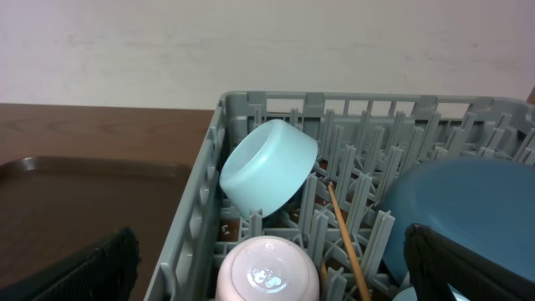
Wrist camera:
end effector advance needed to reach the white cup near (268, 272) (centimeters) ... 3.7
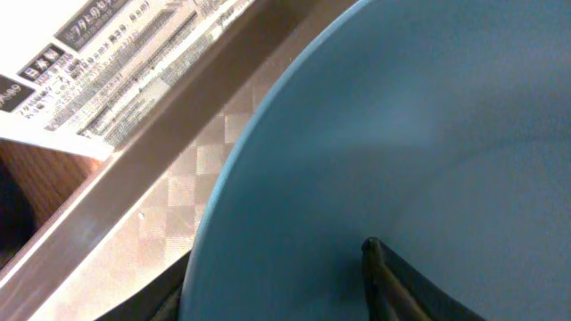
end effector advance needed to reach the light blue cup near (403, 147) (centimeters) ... 1.2
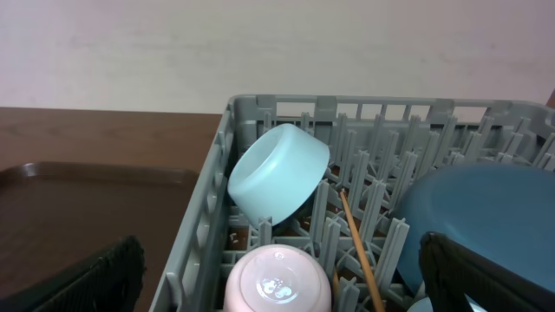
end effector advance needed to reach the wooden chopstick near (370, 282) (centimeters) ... 10.7
